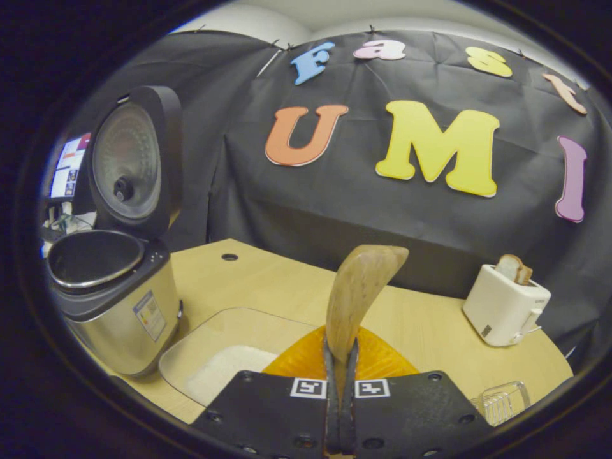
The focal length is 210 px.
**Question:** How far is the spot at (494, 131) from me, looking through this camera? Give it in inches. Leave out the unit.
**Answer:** 13.8

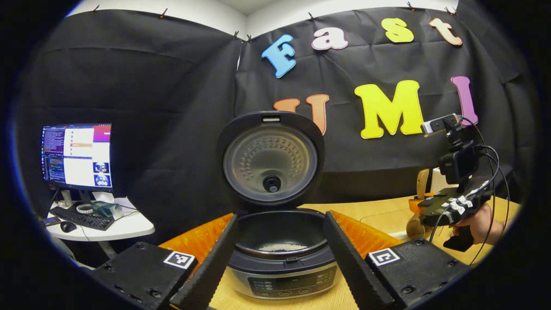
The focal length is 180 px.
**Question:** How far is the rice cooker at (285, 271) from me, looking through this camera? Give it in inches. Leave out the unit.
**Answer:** 6.3

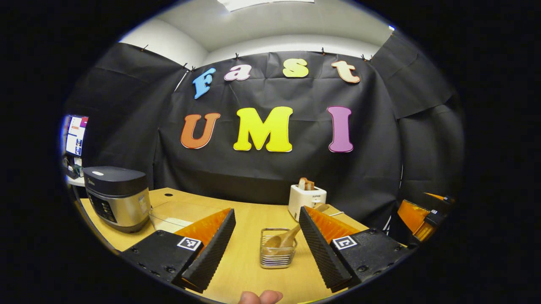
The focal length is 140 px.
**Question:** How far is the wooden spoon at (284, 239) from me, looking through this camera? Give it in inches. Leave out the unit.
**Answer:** 8.5

